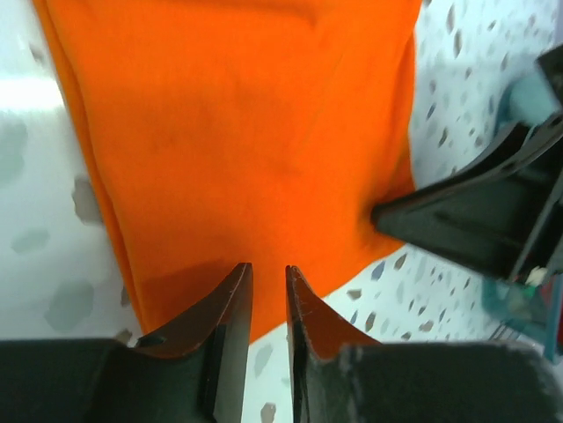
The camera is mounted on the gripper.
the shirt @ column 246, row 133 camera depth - 16.5 cm.
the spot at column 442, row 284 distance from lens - 35.8 cm.
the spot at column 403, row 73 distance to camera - 23.6 cm.
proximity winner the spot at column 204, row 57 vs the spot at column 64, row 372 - The spot at column 64, row 372.
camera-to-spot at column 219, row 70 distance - 15.0 cm.
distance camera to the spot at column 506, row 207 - 19.7 cm.
